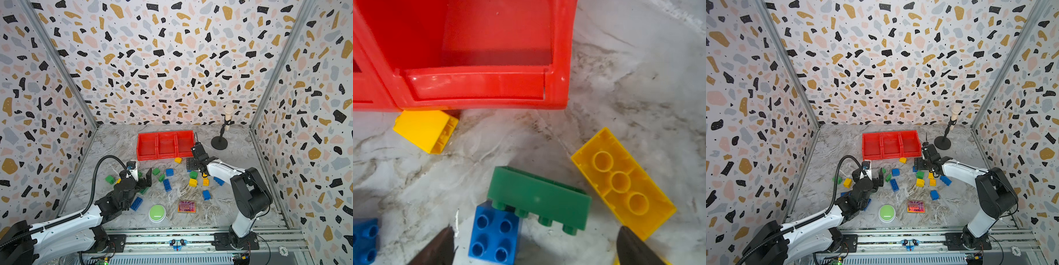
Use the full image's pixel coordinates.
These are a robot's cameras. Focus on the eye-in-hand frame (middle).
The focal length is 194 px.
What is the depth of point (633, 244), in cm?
7.9
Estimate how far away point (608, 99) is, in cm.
15.6
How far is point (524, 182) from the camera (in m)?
0.12
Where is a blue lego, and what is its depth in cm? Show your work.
Pixel: (494, 234)
Edges: (472, 229), (517, 237)
Size in the image = √((517 − 472)² + (237 − 229)²) = 46 px
Real size ≈ 3.1 cm
Distance = focal length × real size ÷ size in the image = 194 × 3.1 ÷ 46 = 13.1 cm
